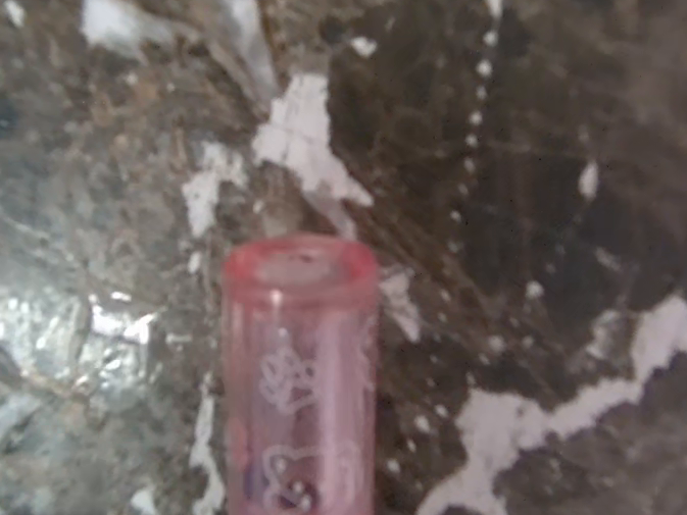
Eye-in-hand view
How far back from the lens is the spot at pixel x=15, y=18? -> 3.2 inches
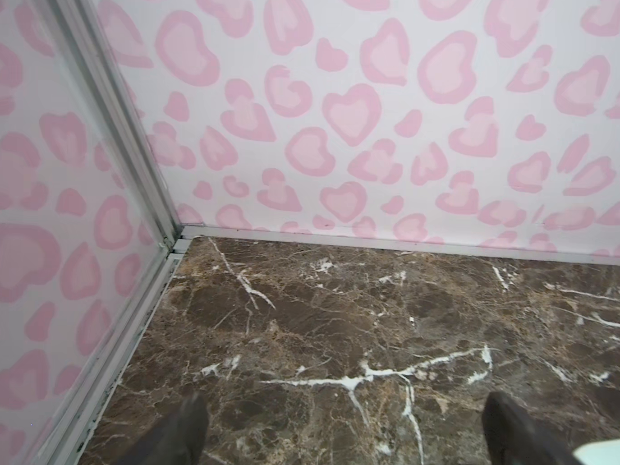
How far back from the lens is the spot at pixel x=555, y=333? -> 14.3 inches
